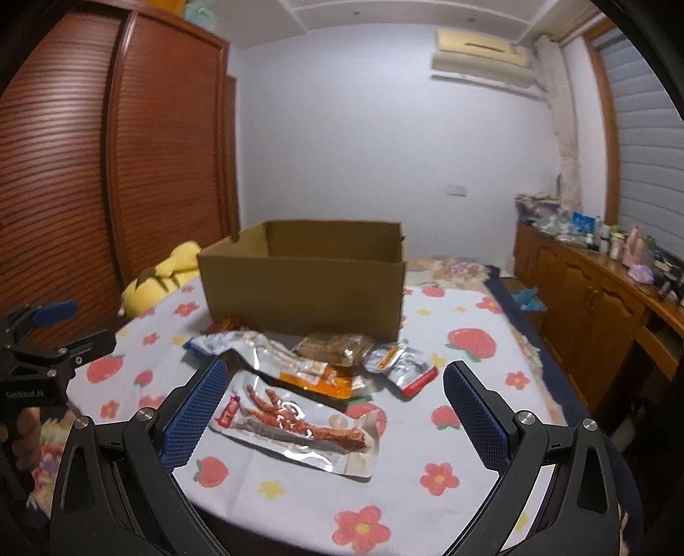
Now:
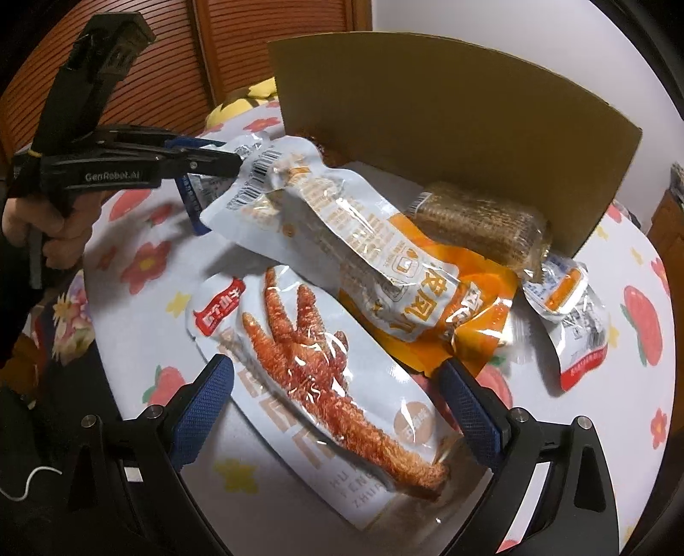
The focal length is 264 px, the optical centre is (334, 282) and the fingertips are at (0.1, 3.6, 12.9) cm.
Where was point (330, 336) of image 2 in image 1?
[288, 403]
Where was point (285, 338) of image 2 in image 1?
[270, 410]
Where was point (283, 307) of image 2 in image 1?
[263, 399]
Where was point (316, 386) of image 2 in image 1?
[292, 422]
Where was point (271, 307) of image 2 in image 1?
[257, 401]
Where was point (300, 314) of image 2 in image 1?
[271, 399]
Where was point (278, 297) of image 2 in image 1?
[258, 396]
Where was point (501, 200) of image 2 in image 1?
[343, 334]
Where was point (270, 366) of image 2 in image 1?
[269, 422]
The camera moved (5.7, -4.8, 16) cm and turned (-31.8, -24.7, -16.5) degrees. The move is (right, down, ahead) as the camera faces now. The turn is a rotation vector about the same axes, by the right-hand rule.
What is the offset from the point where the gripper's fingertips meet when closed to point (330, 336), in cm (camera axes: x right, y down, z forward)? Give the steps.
Same point in image 1: (288, 403)
Lens distortion: too large to triangulate
Depth by eye ≈ 11.5 cm
Right of the camera = (x − centre x) × depth / focal length = (330 − 334) × 11.5 / 264 = -0.2 cm
Down from the camera = (y − centre y) × depth / focal length = (336 − 282) × 11.5 / 264 = 2.4 cm
Offset = (right, down, depth) − fingertips = (-0.2, 2.4, 11.5) − (0.1, 3.6, 12.9) = (-0.3, -1.2, -1.4) cm
Between the fingers? maybe
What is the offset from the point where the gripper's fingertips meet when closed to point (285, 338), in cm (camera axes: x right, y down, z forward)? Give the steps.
Same point in image 1: (270, 410)
Lens distortion: too large to triangulate
Depth by eye ≈ 11.5 cm
Right of the camera = (x − centre x) × depth / focal length = (285 − 334) × 11.5 / 264 = -2.1 cm
Down from the camera = (y − centre y) × depth / focal length = (338 − 282) × 11.5 / 264 = 2.4 cm
Offset = (right, down, depth) − fingertips = (-2.1, 2.4, 11.5) − (0.1, 3.6, 12.9) = (-2.2, -1.2, -1.4) cm
Between the fingers? maybe
